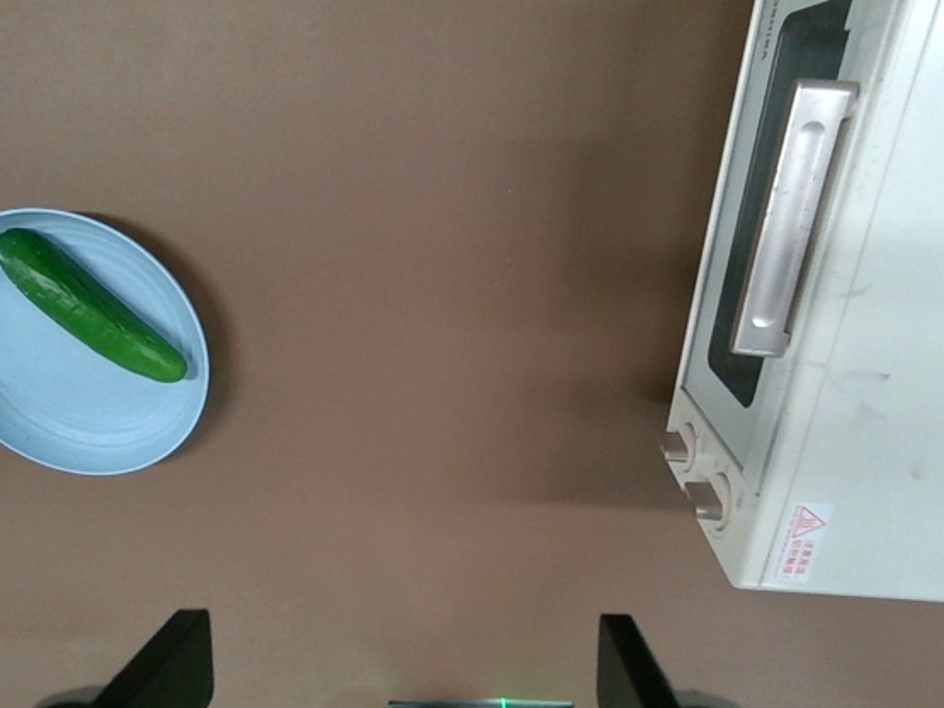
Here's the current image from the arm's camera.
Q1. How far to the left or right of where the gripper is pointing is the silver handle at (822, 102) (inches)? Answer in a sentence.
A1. In the left-right direction, the silver handle at (822, 102) is displaced from the claw by 6.9 in right.

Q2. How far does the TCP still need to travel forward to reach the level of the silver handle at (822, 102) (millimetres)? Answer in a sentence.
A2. The approach depth from the fingertips to the silver handle at (822, 102) is about 166 mm.

